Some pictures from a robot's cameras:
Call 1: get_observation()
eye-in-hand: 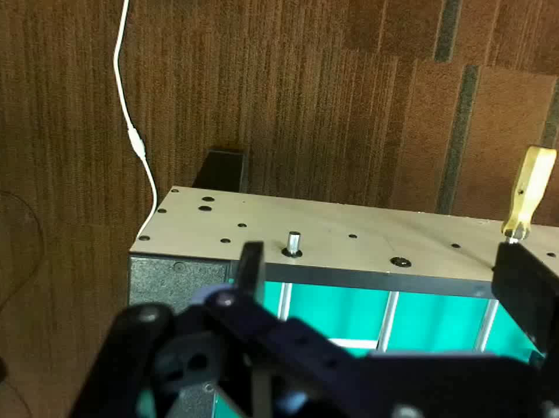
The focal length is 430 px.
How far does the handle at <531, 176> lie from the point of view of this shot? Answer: 0.53 m
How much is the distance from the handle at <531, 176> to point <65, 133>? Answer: 1.30 m
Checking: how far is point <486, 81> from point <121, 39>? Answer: 1.14 m
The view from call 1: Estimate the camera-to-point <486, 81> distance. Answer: 1.36 m
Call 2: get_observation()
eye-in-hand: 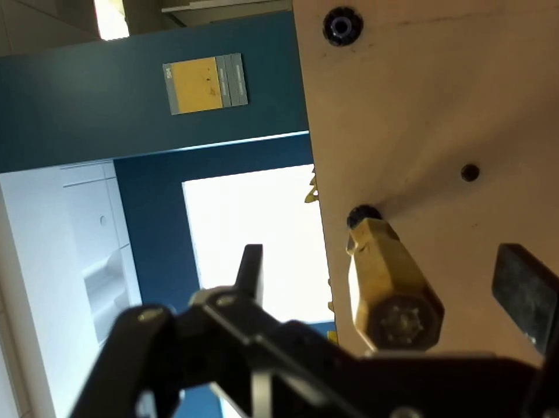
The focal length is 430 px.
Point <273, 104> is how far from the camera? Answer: 1.94 m
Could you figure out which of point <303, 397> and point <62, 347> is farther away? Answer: point <62, 347>
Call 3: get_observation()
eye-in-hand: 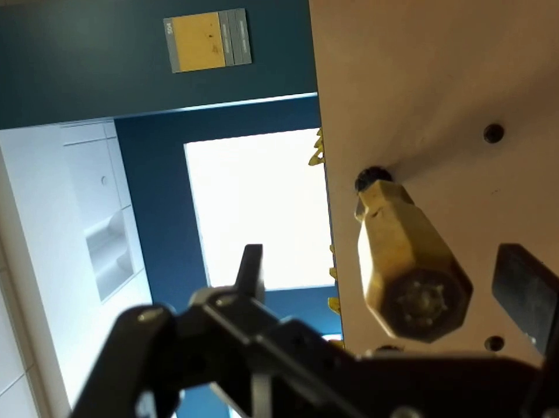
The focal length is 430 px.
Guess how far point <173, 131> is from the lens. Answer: 3.54 m
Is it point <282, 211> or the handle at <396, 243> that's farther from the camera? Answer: point <282, 211>
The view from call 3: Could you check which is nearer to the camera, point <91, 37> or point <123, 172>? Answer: point <91, 37>
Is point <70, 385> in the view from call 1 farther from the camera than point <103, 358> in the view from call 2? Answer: yes
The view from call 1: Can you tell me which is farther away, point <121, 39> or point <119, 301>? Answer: point <119, 301>
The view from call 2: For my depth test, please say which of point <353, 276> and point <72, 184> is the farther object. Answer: point <72, 184>
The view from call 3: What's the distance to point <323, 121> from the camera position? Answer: 0.30 m
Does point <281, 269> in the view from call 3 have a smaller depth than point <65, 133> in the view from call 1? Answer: no
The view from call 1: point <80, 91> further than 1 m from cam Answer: yes
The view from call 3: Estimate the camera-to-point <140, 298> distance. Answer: 4.07 m
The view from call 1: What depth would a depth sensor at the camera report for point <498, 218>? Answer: 1.52 m
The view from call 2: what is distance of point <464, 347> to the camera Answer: 0.34 m
